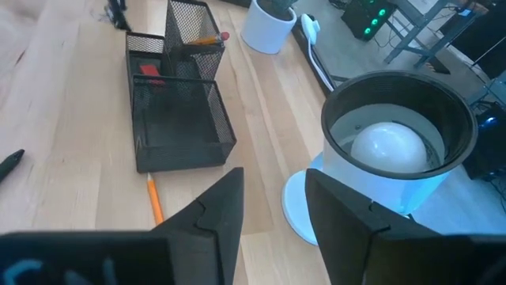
Is the organizer at pixel x=183, y=131 beyond where the jaws end up after a 400 millimetres advance along their pointing direction? (yes/no) Answer: No
Forward gap along the gripper's pointing direction between gripper tips and the black pen? Answer: Around 121 millimetres
What planar nudge makes the fingers point straight at the pencil at pixel x=152, y=188? Answer: Left by 118 millimetres and down by 87 millimetres
how far forward must the claw go to be level with the pencil at pixel x=152, y=188 Answer: Around 145 millimetres
Exercise: find the lateral displacement from the fingertips to the black pen. Answer: Left by 234 millimetres
is the organizer at pixel x=183, y=131 on the gripper's right side
(yes/no) Answer: No
